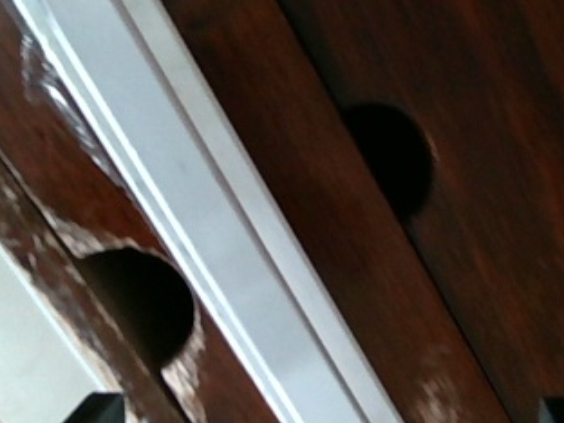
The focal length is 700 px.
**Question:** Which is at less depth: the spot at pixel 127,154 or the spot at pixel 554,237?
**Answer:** The spot at pixel 127,154.

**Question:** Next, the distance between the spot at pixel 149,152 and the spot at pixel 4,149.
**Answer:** 0.039 meters.

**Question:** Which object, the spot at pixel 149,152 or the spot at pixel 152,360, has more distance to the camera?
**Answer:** The spot at pixel 152,360.

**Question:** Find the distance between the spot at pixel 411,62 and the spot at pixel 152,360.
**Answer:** 0.117 meters.

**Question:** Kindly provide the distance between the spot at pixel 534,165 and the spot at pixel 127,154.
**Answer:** 0.132 meters.

